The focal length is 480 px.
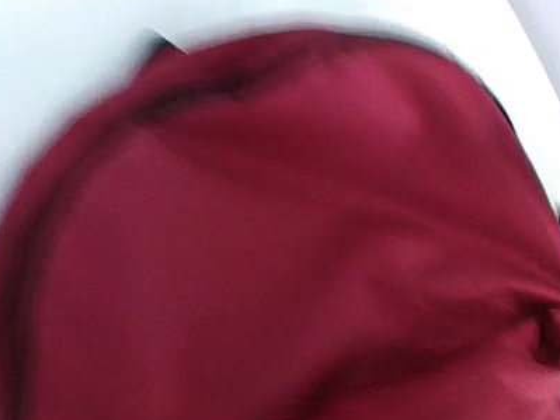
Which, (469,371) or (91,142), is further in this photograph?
(91,142)

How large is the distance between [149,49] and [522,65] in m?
0.47

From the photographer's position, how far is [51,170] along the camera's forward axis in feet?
0.79

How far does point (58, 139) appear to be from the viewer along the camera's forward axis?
257mm

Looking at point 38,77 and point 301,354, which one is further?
point 38,77

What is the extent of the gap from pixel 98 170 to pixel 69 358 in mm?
97

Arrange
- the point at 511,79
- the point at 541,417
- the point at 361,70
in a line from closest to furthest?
the point at 541,417 → the point at 361,70 → the point at 511,79

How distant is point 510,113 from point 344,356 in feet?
1.34

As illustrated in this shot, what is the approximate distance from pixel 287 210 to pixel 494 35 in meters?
0.45

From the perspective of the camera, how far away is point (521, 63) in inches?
21.37

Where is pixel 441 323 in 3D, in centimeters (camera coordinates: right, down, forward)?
(7.7, 5.4, 21.5)

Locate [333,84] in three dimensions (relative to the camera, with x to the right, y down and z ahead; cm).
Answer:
(2.6, -6.1, 22.9)

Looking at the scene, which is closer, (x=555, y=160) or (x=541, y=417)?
(x=541, y=417)

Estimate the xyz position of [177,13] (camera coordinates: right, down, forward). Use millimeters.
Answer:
(-74, -145, 327)

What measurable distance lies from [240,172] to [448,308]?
12.3cm

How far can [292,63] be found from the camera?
0.24 metres

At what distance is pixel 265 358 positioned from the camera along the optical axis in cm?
21.6

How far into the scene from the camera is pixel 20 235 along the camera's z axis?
22.8 cm

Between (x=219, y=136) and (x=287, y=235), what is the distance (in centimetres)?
6.1

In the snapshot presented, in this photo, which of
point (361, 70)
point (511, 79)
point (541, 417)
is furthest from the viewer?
point (511, 79)

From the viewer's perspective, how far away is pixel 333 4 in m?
0.40

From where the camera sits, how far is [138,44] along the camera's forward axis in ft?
1.01

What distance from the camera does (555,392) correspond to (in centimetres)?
18.9
